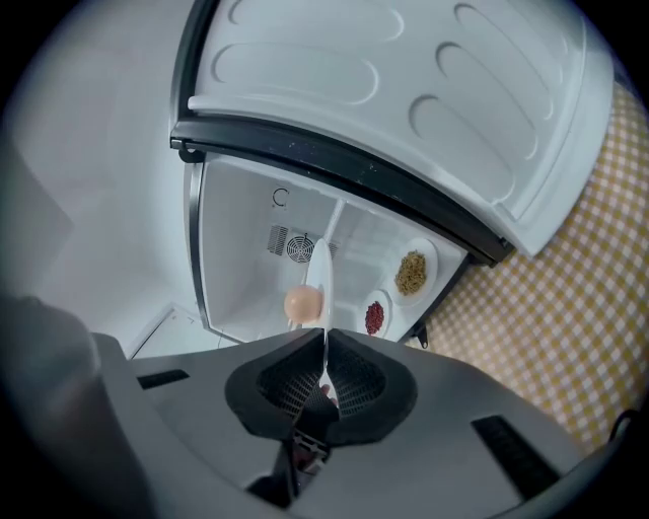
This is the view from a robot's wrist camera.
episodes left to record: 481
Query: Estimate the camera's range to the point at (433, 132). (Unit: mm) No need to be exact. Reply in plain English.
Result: The point at (433, 132) sits 89 millimetres from the camera.
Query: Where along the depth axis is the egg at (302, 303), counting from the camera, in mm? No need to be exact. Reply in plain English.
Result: The egg at (302, 303) lies at roughly 150 millimetres from the camera.
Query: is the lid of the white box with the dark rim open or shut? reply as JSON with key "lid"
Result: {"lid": "open"}
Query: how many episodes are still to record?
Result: 481 episodes
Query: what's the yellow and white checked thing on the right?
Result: a checked cloth
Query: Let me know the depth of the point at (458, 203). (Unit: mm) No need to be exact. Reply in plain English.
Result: As far as I can tell, the point at (458, 203) is 118 millimetres from the camera.
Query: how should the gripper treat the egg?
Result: Keep it level and move slowly so it doesn't roll off or crack.
